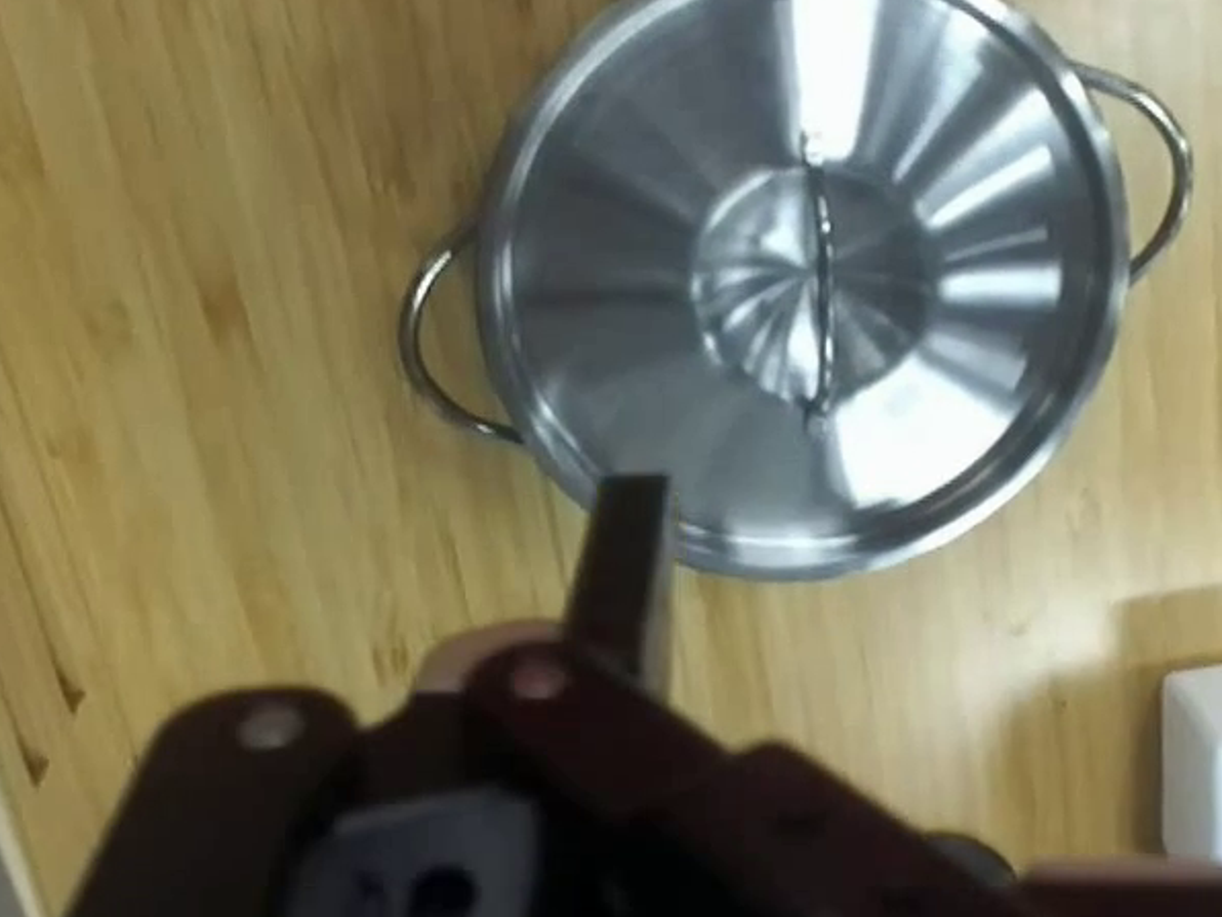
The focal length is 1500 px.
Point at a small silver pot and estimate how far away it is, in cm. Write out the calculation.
Location: (796, 238)
Edges: (538, 91), (1070, 428)
Size in the image = √((1070 - 538)² + (428 - 91)²) = 630 px
Physical size ≈ 11.8 cm
Depth = focal length × physical size / size in the image = 1500 × 11.8 / 630 = 28.1 cm
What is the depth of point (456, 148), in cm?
31.5
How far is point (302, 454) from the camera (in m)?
0.33
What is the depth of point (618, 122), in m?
0.26
